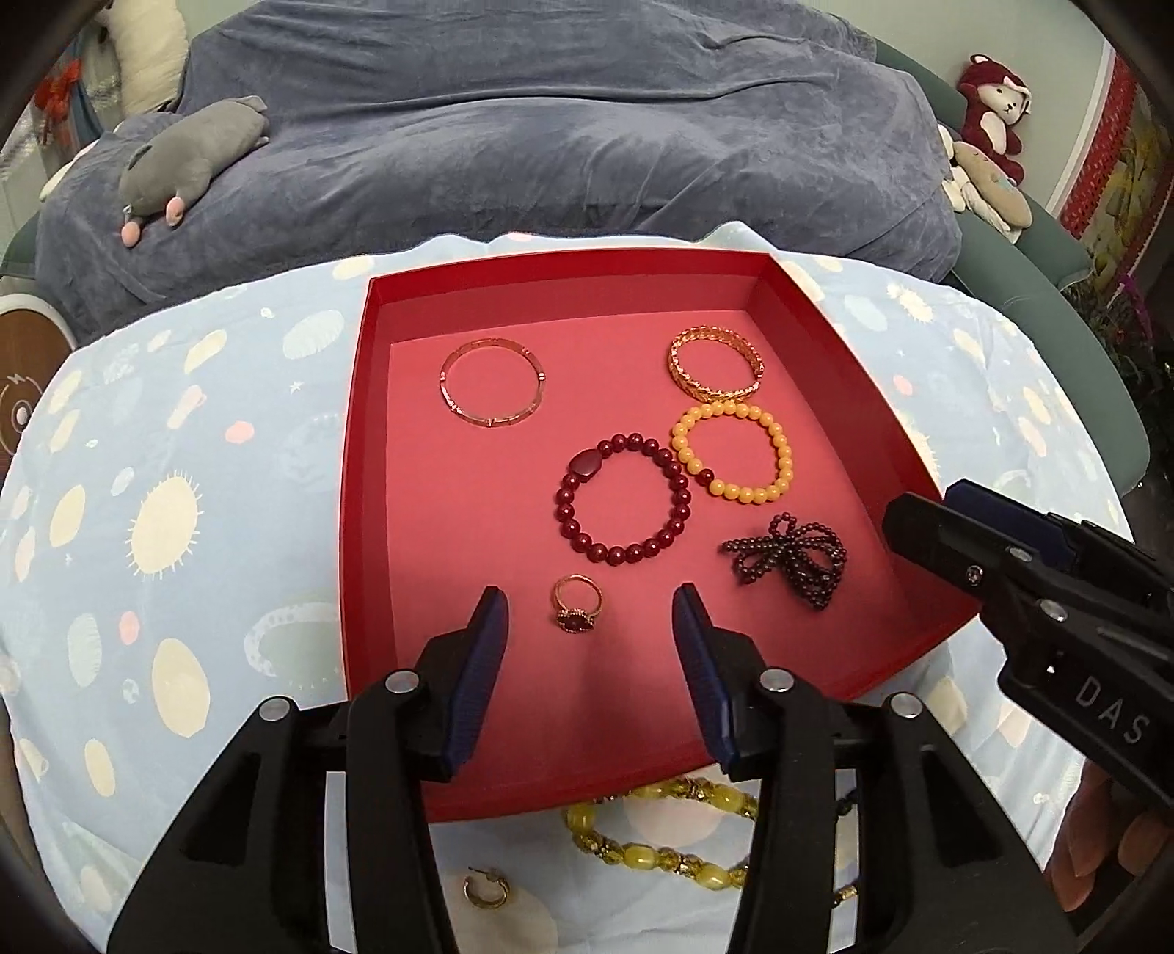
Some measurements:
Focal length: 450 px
Where along the depth axis is the red stone, counting from the camera in cm? No need to be exact. Don't use digits.
=> seventeen centimetres
Verify: width of the red stone > 0.9 centimetres? (Y/N)
=> Y
need distance the red tray at (366,470) to the red stone at (577,604)
Measure in cm. No need to be exact. Don't use digits.
=> ten centimetres
